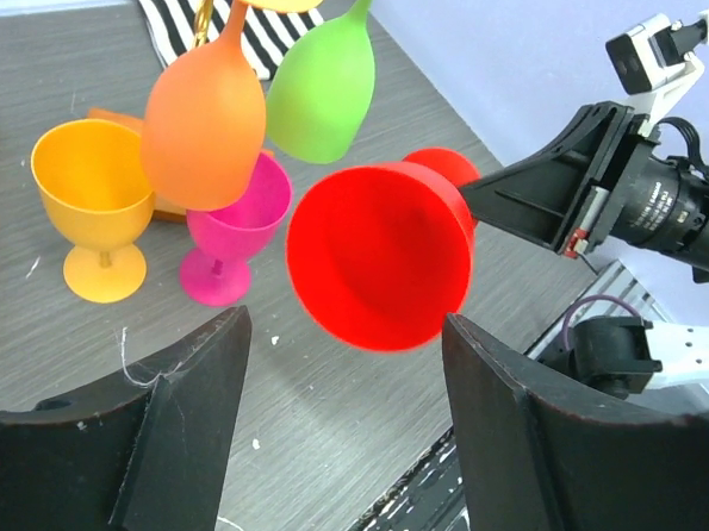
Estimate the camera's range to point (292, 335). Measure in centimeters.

Close to 50.7 cm.

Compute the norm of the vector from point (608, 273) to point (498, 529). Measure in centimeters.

Around 77.7 cm.

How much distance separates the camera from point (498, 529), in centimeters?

Maybe 9.4 cm.

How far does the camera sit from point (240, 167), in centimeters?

Maybe 31.3 cm.

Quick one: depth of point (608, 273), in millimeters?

Around 765 mm.

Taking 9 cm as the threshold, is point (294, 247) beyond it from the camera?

yep

